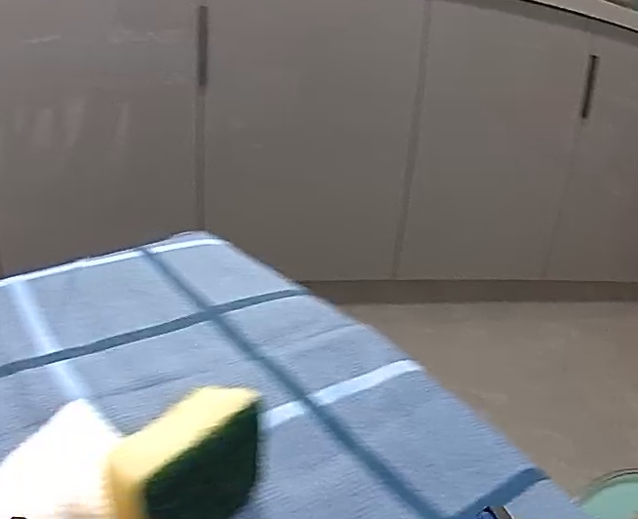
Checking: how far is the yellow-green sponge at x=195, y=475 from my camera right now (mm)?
Roughly 211 millimeters.
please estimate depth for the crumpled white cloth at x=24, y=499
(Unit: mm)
Roughly 187 millimeters.
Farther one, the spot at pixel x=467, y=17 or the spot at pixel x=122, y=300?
The spot at pixel x=467, y=17.
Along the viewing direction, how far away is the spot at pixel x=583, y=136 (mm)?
Roughly 1277 millimeters.
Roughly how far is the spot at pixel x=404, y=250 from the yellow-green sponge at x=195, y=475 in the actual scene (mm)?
Roughly 1139 millimeters.
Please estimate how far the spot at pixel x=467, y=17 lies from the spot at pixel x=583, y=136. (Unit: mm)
Roughly 398 millimeters.
